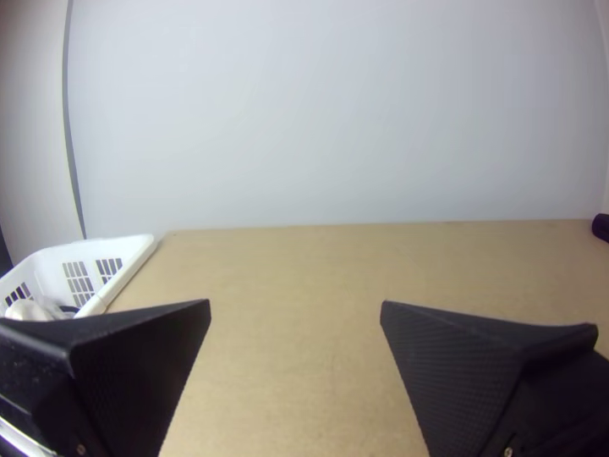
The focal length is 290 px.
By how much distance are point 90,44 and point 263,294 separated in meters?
0.790

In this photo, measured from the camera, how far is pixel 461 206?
0.678 metres

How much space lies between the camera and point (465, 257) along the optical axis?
0.415 m

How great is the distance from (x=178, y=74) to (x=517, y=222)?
0.864 metres

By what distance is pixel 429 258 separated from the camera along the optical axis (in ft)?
1.371

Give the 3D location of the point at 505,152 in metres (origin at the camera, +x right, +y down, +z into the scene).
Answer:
(0.536, -0.203, 0.625)

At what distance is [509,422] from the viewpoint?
3.9 cm

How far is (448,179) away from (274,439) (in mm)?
672

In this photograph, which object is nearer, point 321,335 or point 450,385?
point 450,385

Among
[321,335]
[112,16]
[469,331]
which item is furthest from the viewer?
[112,16]

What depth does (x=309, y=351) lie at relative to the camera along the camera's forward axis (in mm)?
257

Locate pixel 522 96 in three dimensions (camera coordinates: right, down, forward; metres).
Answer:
(0.596, -0.360, 0.569)

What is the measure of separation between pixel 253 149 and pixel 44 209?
28.85 inches

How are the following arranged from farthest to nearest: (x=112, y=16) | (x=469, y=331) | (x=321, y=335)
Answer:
(x=112, y=16)
(x=321, y=335)
(x=469, y=331)

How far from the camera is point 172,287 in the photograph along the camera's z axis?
1.185 feet

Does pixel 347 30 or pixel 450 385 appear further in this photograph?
pixel 347 30

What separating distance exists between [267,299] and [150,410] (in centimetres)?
28.2

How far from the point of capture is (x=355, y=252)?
450mm

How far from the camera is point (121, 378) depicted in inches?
1.95

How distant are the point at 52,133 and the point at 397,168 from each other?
3.147 ft

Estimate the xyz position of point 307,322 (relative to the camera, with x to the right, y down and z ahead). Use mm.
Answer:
(4, 99, 296)

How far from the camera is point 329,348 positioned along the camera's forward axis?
0.259m

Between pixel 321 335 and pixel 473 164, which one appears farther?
pixel 473 164
